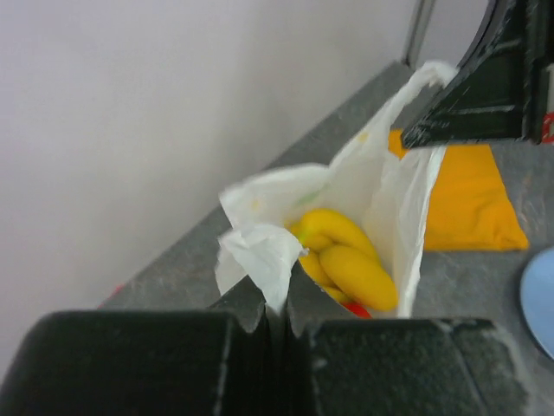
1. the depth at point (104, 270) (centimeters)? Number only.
52
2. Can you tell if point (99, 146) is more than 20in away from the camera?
no
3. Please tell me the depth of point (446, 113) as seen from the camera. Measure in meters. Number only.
0.25
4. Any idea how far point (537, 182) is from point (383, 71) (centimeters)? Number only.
38
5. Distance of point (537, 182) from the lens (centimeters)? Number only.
60
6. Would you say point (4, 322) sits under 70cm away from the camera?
yes
